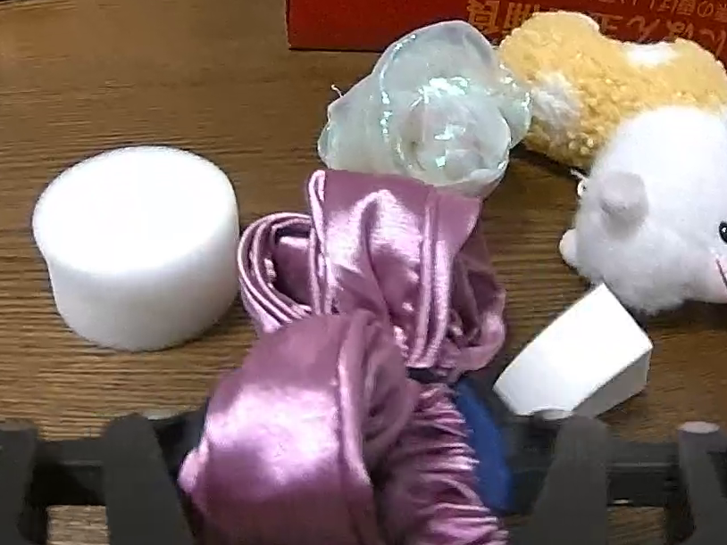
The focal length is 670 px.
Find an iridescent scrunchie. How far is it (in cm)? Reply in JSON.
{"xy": [425, 118], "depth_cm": 20.0}
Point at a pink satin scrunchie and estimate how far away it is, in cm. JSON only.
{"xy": [353, 340], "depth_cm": 9.9}
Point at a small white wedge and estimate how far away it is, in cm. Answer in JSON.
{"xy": [577, 357], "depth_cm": 15.3}
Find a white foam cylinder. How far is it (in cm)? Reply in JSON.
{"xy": [135, 241], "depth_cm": 17.0}
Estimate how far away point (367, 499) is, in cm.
8.7
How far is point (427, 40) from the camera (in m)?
0.20
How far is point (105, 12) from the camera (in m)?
0.37
